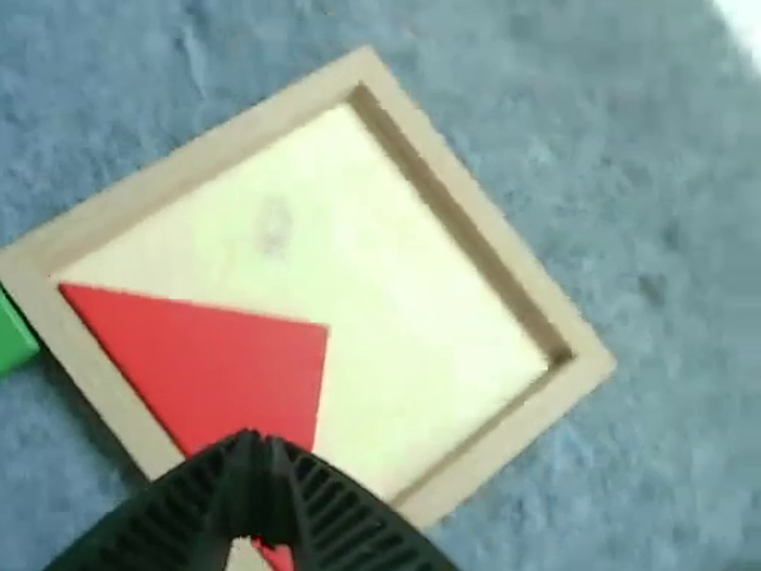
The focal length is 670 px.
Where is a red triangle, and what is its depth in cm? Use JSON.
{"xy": [216, 373], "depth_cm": 16.3}
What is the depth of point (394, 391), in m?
0.176
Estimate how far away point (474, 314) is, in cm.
18.3
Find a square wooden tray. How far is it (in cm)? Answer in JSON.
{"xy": [413, 267], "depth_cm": 18.2}
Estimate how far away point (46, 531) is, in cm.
15.6
